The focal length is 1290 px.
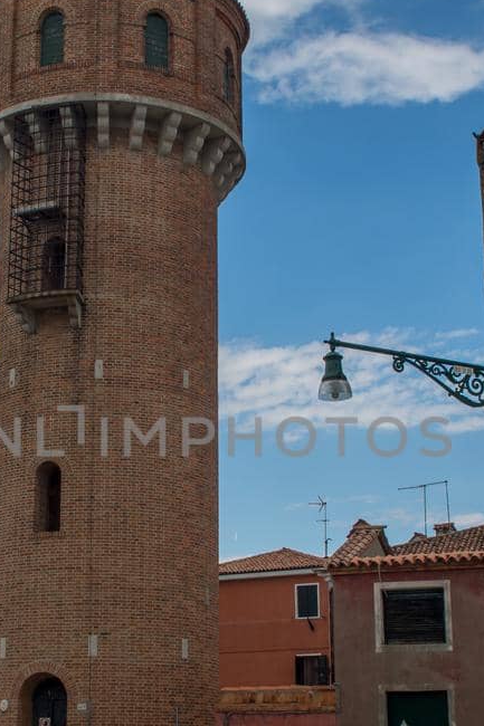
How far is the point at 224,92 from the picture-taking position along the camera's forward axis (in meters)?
32.8

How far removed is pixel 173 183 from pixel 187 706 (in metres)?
12.2

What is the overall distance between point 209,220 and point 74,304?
15.6ft

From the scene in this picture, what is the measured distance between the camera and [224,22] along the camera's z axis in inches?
1327

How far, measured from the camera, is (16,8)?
31977mm

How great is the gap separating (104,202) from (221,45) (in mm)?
6020

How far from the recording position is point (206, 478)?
29.7 metres

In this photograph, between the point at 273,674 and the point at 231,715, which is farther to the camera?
the point at 273,674

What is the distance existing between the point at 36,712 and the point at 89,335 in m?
8.53

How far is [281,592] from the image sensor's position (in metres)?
43.0

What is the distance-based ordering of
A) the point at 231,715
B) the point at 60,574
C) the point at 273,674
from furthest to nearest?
the point at 273,674
the point at 60,574
the point at 231,715

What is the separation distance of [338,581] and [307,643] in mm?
19010

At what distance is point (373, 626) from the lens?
23.6 m

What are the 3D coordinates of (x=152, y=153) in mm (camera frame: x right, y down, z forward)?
(-2138, -4961, 30885)

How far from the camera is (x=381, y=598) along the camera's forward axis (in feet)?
77.8

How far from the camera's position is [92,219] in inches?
1184

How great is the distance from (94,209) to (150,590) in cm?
893

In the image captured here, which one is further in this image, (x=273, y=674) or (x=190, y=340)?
(x=273, y=674)

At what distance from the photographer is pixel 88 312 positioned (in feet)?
96.4

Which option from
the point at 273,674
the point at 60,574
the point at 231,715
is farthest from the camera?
the point at 273,674

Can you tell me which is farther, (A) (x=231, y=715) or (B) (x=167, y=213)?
(B) (x=167, y=213)

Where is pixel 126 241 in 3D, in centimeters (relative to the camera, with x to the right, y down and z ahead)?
(-267, -279, 2989)

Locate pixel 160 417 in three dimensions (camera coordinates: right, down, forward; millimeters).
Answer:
(-1842, 1223, 28940)
